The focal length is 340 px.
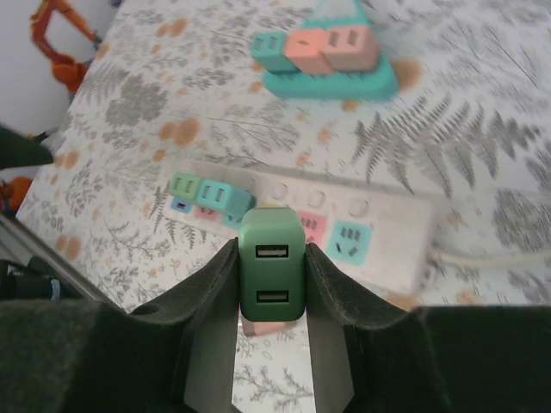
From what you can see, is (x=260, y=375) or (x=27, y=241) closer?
(x=260, y=375)

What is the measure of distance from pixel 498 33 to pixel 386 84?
11.0 cm

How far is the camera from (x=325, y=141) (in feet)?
1.205

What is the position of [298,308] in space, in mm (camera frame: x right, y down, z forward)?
(9, 42, 138)

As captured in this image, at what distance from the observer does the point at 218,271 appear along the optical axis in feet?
0.341

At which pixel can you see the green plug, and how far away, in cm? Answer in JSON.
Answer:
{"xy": [271, 280], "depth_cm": 13.6}

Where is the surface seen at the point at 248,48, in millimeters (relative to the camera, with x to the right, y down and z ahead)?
(-40, -219, 471)

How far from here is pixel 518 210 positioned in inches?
10.37

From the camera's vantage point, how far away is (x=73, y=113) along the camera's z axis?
0.669m

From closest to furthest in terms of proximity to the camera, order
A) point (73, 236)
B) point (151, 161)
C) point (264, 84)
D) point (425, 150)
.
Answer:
point (425, 150)
point (264, 84)
point (151, 161)
point (73, 236)

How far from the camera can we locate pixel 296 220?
145 millimetres

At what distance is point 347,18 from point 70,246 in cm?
52.1

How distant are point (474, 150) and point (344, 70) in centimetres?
14.1

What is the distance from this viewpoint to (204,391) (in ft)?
0.239

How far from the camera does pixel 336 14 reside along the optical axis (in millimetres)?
352

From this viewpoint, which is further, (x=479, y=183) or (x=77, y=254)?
(x=77, y=254)

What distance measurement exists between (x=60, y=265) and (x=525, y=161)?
0.628 meters

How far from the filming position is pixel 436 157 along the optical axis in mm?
306
